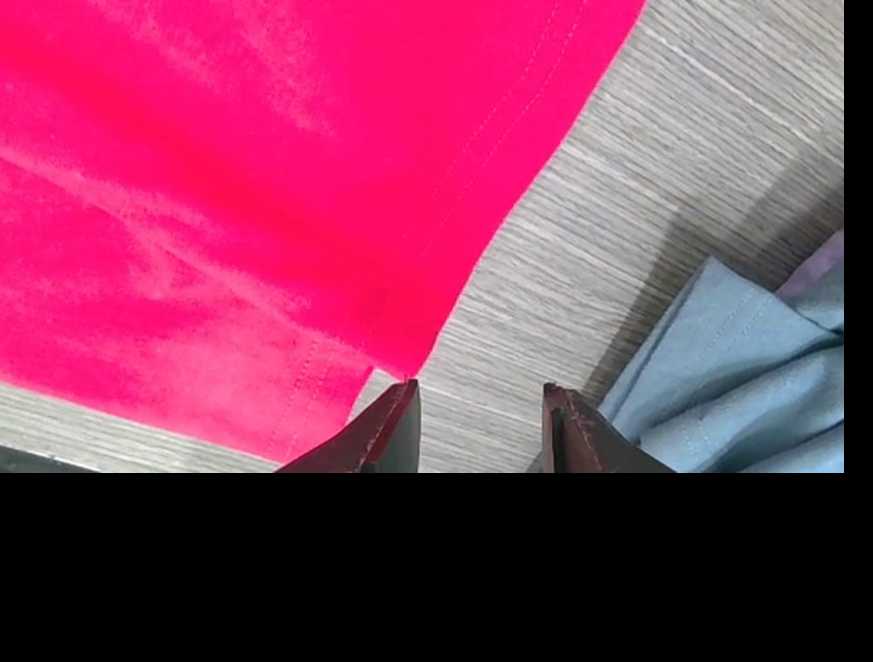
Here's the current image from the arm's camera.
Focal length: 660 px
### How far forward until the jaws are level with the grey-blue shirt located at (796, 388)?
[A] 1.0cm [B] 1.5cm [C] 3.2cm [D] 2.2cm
C

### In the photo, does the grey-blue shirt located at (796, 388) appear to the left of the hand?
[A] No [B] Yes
A

